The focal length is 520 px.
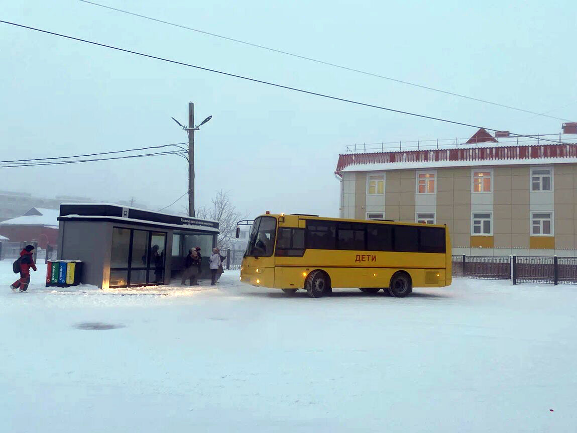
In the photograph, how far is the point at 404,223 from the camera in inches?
837

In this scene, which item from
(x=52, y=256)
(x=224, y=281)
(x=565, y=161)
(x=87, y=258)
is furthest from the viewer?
(x=52, y=256)

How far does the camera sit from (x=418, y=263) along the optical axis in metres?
21.2

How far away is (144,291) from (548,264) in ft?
72.5

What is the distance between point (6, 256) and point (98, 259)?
34.9 m

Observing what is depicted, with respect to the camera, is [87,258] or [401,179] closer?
[87,258]

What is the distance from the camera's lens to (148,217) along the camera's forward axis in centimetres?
1980

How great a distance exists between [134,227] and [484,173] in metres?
25.5

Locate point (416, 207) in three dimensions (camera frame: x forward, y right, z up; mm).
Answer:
(37031, 9093, 624)

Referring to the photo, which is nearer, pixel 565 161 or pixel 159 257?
pixel 159 257

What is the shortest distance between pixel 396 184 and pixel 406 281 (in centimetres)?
1768

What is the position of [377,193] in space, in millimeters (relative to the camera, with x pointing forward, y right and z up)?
(38344, 6572, 1717)

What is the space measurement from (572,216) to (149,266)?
27.1m

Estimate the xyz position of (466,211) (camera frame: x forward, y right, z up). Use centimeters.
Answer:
(3578, 1220, 33)

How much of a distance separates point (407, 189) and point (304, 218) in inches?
776

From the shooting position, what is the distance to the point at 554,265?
93.2 ft

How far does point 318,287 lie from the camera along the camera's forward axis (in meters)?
19.4

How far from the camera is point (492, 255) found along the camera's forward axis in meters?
34.7

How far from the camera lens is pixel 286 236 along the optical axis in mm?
18969

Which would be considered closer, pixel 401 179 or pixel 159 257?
pixel 159 257

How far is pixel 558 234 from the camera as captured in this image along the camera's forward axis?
33562mm

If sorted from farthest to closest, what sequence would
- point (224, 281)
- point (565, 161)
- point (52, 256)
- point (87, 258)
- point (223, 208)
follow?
point (223, 208), point (52, 256), point (565, 161), point (224, 281), point (87, 258)

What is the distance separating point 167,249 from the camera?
20.9 meters
